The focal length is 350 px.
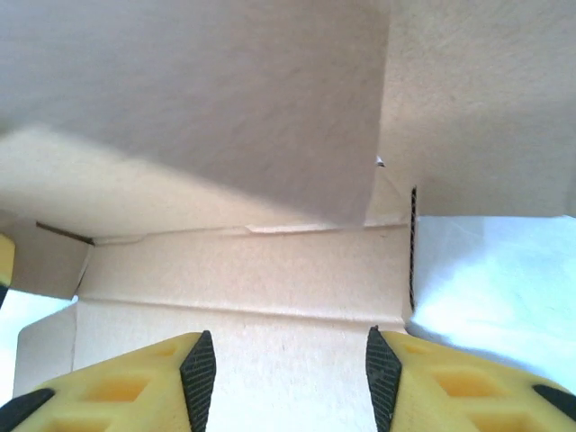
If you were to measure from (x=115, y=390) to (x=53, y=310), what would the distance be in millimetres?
317

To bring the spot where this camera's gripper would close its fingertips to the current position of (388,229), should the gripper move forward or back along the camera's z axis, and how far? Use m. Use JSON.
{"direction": "forward", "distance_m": 0.078}

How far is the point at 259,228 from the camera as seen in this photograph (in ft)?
0.69

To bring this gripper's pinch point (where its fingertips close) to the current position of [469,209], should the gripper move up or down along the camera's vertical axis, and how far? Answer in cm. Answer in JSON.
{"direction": "up", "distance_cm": 3.8}

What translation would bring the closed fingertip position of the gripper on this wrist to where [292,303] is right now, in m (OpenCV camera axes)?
(0.004, 0.012, 0.100)

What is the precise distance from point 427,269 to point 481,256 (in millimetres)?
22

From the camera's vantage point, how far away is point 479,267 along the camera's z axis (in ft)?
0.48

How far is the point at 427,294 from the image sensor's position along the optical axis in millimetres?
157

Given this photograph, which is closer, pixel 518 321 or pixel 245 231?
pixel 518 321

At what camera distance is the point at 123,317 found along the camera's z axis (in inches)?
10.64

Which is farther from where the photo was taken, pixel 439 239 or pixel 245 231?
pixel 245 231

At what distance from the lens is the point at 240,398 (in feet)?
0.66

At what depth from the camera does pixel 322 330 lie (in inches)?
7.14

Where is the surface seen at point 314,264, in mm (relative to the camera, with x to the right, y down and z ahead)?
(16, 25, 189)

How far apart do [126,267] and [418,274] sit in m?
0.22

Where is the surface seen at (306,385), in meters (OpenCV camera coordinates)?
(0.012, 0.087, 0.182)

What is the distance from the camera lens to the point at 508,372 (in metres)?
0.07

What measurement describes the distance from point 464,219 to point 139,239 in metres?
0.23

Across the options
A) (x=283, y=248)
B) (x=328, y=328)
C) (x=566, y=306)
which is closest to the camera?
(x=566, y=306)

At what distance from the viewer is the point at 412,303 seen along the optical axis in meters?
0.16

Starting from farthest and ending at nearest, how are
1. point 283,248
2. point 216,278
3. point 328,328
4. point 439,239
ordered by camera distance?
point 216,278 > point 283,248 > point 328,328 > point 439,239

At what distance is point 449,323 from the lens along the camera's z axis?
0.493 feet

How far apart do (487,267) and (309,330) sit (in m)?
0.09

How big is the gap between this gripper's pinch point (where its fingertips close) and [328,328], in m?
0.09

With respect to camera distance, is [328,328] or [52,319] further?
[52,319]

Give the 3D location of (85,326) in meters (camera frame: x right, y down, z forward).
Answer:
(-0.167, 0.092, 0.296)

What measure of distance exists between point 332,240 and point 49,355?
0.30m
